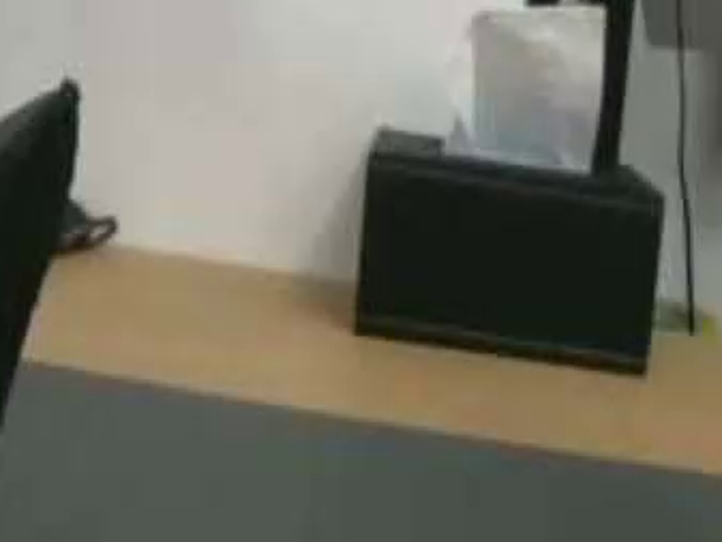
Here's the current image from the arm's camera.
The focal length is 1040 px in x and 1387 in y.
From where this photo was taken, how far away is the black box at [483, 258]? Around 69.7 cm
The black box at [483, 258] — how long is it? Around 19.7 cm
